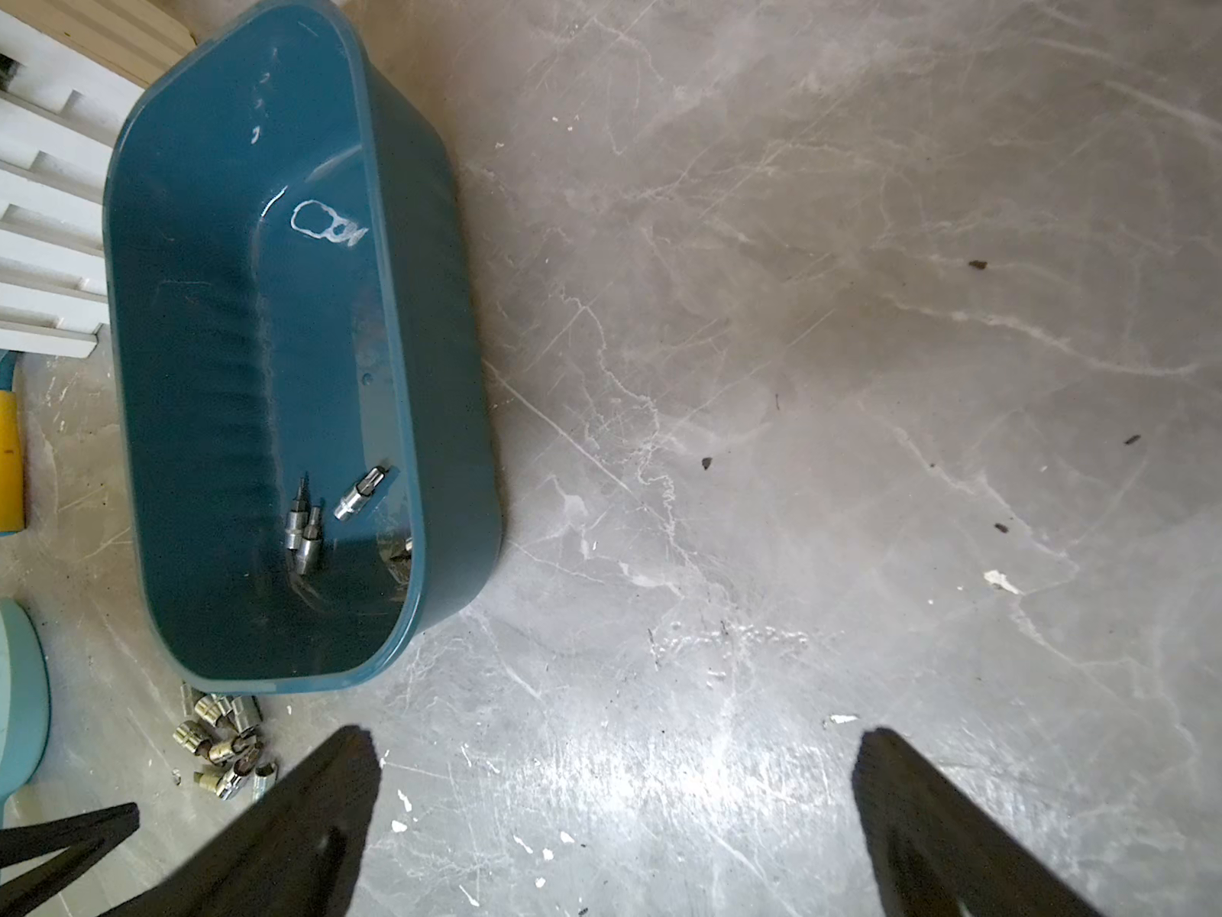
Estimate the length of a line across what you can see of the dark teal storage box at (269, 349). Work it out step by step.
True size: about 16.8 cm
Endpoints: (117, 370), (472, 322)
Apparent size = sqrt((472 - 117)^2 + (370 - 322)^2) = 358 px
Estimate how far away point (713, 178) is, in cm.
20.3
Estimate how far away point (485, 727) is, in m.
0.243
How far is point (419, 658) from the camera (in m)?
0.258
